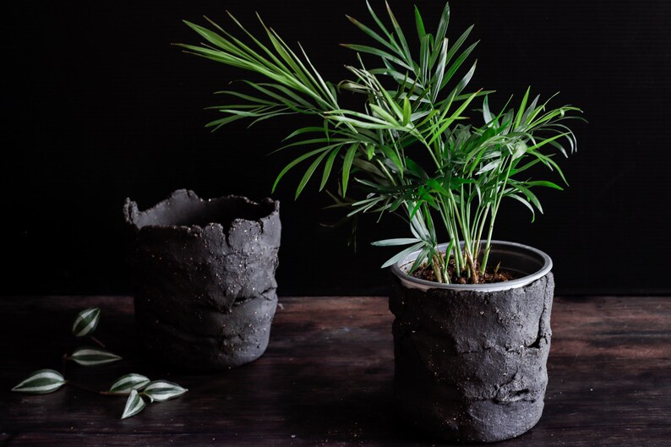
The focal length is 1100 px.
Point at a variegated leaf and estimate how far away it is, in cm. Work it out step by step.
Location: (40, 382)
Edge pixels: (12, 389), (62, 378)
Size in pixels = sqrt((62 - 12)^2 + (389 - 378)^2) = 51 px
True size ≈ 4.4 cm
Depth = focal length * true size / size in pixels = 1100 * 4.4 / 51 = 94.9 cm
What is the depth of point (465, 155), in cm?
82.8
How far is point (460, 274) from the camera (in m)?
0.880
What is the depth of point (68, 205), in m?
1.138
